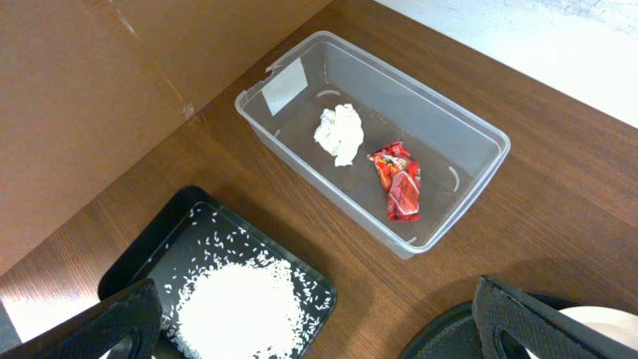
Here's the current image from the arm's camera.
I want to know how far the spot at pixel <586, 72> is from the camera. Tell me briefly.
About 0.463 m.
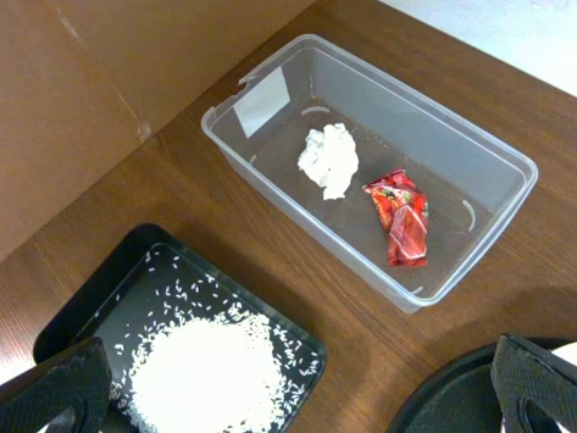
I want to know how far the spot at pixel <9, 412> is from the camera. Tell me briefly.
About 0.066 m.
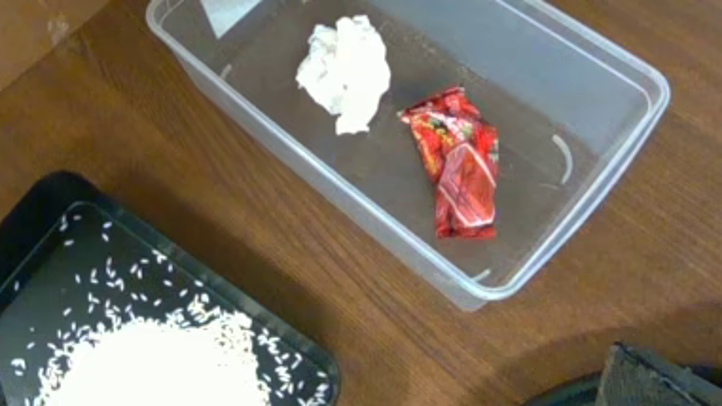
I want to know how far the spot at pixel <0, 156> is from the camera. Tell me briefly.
About 0.492 m.
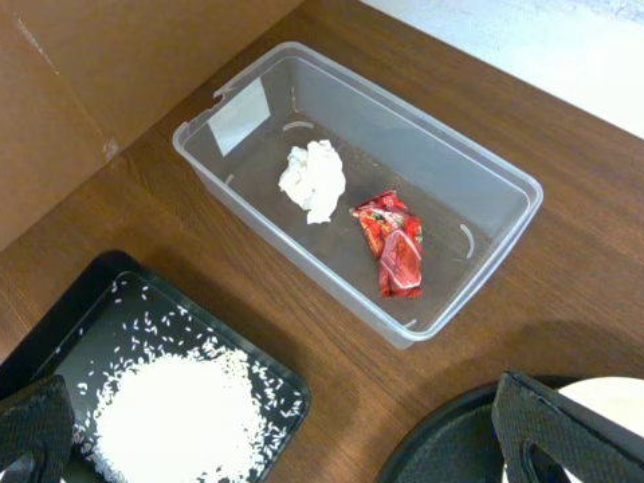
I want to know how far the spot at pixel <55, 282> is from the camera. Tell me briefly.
About 0.474 m.
